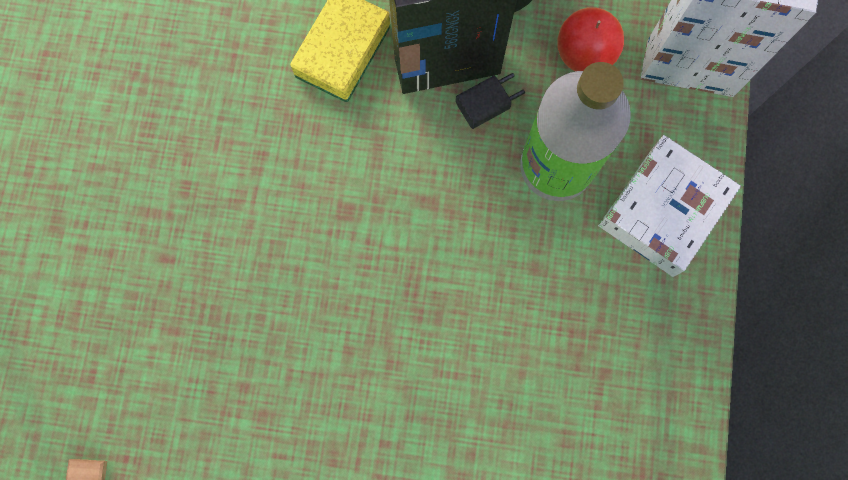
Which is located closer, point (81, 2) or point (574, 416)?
point (574, 416)

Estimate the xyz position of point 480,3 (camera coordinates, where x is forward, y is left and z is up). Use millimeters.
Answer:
(613, -43, 181)

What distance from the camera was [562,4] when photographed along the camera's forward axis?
2.538 feet

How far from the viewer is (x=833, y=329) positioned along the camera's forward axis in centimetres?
123.5

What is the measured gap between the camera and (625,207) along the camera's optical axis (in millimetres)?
696

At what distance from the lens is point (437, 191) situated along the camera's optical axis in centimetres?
73.5

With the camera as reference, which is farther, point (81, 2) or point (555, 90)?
point (81, 2)

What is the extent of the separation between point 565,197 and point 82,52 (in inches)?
18.82

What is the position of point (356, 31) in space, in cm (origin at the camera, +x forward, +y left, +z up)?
(73.8, 6.2, 19.3)

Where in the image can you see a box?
(669,206)

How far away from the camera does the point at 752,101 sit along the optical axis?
68.79 inches

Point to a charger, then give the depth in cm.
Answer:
[485,100], 73.2 cm

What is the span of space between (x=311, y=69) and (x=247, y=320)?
0.770 feet

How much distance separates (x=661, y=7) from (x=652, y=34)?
4.9cm

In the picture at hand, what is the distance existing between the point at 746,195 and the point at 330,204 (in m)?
1.22

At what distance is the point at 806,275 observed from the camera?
1.35 m

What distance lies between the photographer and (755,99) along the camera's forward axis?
1.75 m

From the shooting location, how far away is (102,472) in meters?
0.68

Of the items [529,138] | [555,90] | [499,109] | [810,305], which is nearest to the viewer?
[555,90]
